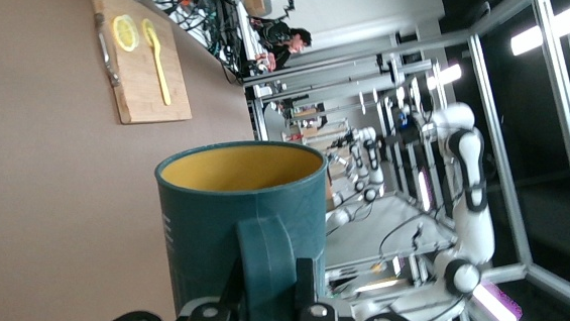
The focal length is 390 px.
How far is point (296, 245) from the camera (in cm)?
16.5
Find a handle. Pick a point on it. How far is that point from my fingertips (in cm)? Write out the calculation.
Where the fingertips would meet: at (273, 280), depth ≈ 16.4 cm
Handle: at (264, 239), depth ≈ 14.5 cm
Forward = object depth - fingertip depth = 14.5 - 16.4 = -1.9 cm
Right of the fingertips ≈ -0.2 cm
Down from the fingertips ≈ -2.2 cm
Straight-line distance = √(forward² + right² + down²) = √((-1.9)² + (-0.2)² + (-2.2)²) = 2.9 cm
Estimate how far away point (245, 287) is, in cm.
13.8
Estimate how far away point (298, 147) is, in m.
0.22
